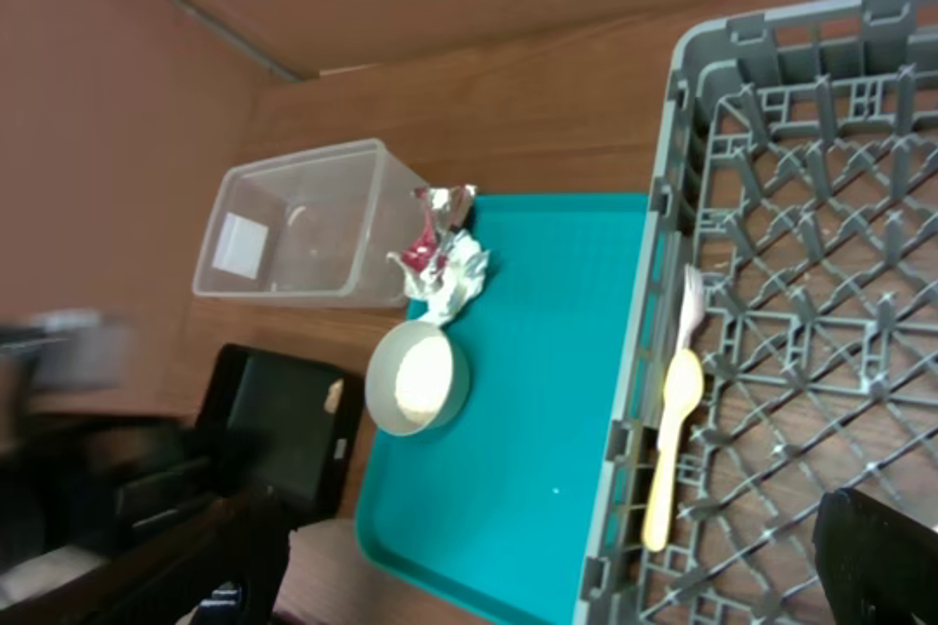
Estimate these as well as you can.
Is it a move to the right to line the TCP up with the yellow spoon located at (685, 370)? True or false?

True

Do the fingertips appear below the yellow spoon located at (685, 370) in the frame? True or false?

True

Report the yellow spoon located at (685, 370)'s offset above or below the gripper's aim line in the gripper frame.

Down: 15.2 cm

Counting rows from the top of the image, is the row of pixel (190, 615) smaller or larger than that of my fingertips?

Larger

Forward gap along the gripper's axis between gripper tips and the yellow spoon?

Around 30.5 cm

